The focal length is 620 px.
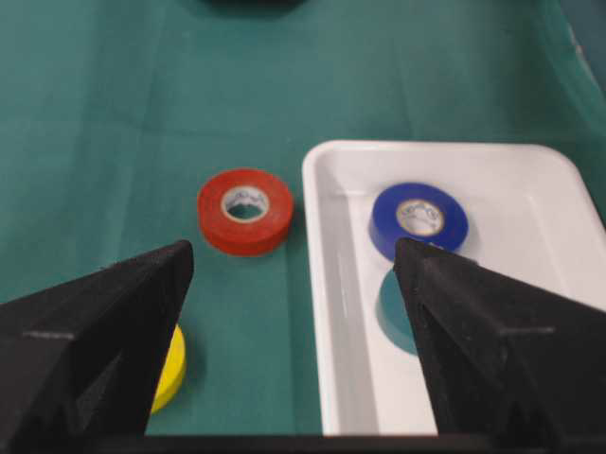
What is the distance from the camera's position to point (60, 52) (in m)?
0.59

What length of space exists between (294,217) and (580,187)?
21.8 cm

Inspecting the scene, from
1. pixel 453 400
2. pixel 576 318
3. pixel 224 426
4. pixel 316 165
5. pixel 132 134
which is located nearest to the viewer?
pixel 576 318

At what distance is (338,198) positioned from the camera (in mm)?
486

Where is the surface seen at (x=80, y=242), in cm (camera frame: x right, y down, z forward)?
(-16.9, 0.3, 46.9)

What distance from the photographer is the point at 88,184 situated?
50.4 cm

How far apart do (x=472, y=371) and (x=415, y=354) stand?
297 millimetres

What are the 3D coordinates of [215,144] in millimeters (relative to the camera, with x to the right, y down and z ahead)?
(-75, -82, 534)

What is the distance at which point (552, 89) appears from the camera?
576mm

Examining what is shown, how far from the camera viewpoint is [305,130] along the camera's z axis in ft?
1.78

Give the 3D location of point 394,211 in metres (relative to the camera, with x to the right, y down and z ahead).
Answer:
(0.069, -0.020, 0.454)

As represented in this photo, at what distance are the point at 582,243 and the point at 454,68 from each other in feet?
0.74

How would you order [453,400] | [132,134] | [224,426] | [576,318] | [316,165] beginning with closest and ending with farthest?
[576,318] → [453,400] → [224,426] → [316,165] → [132,134]

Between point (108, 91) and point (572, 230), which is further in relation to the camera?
point (108, 91)

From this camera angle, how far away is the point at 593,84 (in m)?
0.58

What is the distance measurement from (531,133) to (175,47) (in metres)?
0.34

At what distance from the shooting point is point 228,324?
428 mm

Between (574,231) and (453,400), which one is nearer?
(453,400)

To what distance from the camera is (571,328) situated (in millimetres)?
90

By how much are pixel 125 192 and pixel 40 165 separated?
75 millimetres

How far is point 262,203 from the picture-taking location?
47.5 centimetres

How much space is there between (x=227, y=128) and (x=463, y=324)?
463 mm

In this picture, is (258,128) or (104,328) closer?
(104,328)
